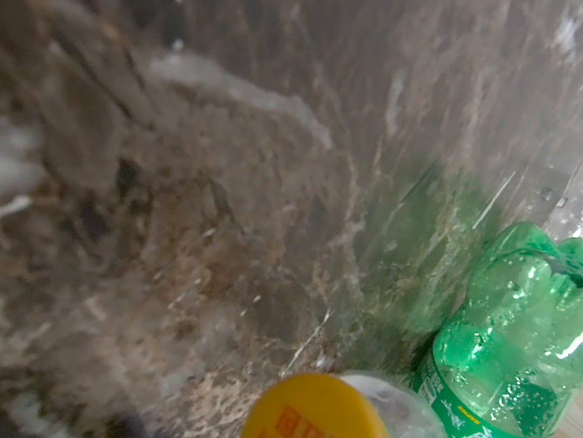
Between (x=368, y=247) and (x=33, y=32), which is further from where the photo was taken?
(x=368, y=247)

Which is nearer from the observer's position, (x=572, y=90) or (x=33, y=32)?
(x=33, y=32)

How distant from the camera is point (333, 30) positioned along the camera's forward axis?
70 millimetres

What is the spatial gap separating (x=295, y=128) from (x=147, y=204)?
1.14 inches

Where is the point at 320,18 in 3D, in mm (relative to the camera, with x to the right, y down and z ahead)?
(5, -30, 67)

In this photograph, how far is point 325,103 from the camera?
7.8cm

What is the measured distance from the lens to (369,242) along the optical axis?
11.8 centimetres

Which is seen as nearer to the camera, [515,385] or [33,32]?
[33,32]

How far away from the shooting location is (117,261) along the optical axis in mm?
66

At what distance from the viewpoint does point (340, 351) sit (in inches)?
5.77

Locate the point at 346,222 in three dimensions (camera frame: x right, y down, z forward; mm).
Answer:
(14, 1, 104)

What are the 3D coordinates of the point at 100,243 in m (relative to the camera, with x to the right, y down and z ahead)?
(-0.029, 0.004, 0.062)

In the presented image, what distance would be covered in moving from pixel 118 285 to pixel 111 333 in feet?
0.034

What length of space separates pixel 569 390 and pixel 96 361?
18.4 centimetres

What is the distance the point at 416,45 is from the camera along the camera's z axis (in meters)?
0.086

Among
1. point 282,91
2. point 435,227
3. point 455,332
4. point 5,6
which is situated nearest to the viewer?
point 5,6

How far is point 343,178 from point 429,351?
153 mm

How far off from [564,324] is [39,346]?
0.169 m

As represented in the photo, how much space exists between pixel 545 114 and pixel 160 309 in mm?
148

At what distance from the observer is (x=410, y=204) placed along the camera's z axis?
0.122 meters

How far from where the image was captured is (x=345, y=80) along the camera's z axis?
0.255 feet

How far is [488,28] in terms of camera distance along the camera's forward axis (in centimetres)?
9.9

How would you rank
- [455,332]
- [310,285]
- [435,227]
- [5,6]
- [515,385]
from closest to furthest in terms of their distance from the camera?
1. [5,6]
2. [310,285]
3. [435,227]
4. [515,385]
5. [455,332]
